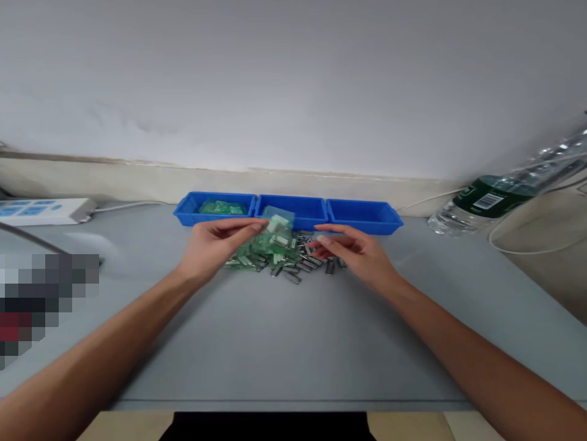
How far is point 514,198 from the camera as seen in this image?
1.117 ft

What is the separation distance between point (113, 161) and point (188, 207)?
0.18 metres

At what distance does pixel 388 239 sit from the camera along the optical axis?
1.605 ft

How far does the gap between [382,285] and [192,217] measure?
353mm

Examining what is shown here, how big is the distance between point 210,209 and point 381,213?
38.0 cm

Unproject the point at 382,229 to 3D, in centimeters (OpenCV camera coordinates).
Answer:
(18.4, 2.3, 40.5)

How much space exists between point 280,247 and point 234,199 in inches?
7.53

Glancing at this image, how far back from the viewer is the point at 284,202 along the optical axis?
43.8 cm

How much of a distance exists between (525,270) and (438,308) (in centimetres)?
51.5

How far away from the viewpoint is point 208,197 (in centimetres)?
42.3

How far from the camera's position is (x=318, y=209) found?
0.44 metres

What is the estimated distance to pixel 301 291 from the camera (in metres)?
0.30

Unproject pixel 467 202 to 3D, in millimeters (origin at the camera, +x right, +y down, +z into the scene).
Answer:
(335, -47, 382)

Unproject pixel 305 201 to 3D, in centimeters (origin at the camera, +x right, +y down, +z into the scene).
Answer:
(2.8, -5.7, 44.2)

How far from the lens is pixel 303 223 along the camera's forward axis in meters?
0.40

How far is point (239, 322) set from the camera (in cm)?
26.2

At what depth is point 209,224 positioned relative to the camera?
0.815 feet
